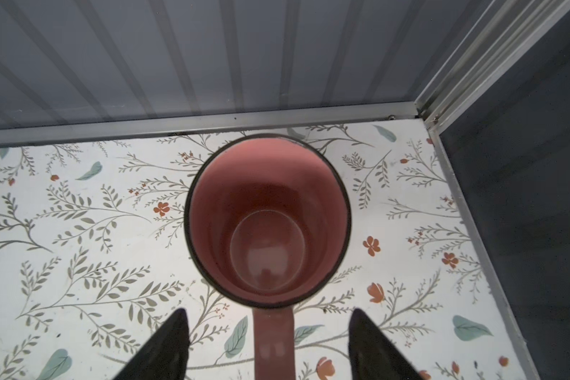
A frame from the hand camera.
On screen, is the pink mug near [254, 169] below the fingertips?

no

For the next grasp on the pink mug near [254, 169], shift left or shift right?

left

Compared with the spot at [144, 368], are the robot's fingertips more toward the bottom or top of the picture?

top

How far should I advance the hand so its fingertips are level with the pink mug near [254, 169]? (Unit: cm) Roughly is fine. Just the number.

8

